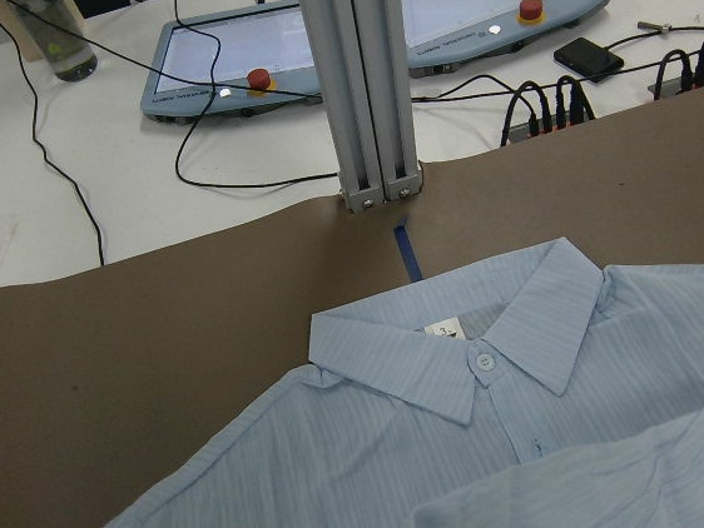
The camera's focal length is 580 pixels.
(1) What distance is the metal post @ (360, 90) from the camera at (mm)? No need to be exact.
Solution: 406
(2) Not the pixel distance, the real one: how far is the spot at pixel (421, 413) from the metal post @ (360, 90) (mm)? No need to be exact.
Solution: 226
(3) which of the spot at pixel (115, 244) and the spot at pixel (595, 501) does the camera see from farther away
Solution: spot at pixel (115, 244)
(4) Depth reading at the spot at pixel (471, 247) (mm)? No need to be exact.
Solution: 463
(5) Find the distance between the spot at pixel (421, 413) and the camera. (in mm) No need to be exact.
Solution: 385
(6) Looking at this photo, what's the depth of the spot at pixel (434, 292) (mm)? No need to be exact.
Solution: 441
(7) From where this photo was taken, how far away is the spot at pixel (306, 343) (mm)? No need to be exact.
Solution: 433
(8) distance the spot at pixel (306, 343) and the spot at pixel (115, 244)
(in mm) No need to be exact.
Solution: 354
